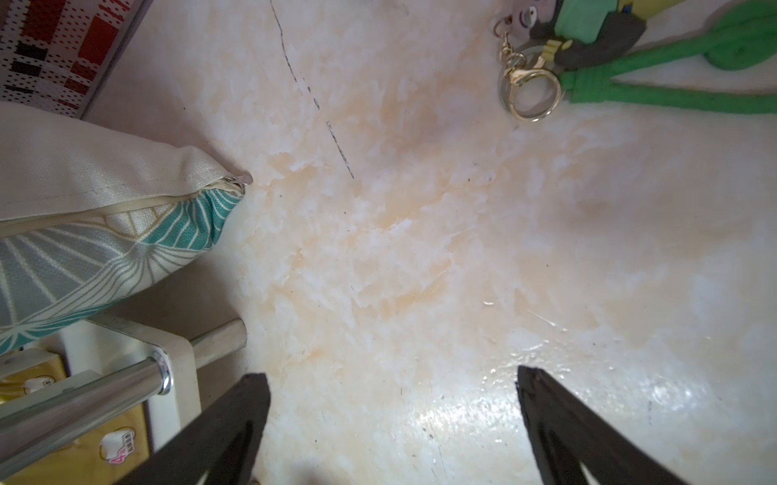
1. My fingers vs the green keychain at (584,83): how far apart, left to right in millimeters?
85 millimeters to the right
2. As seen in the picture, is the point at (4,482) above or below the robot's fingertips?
below
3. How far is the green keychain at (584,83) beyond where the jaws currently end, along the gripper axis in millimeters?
76 millimeters
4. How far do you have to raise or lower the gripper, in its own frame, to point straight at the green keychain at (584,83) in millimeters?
92 millimeters up
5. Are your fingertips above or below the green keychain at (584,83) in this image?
below
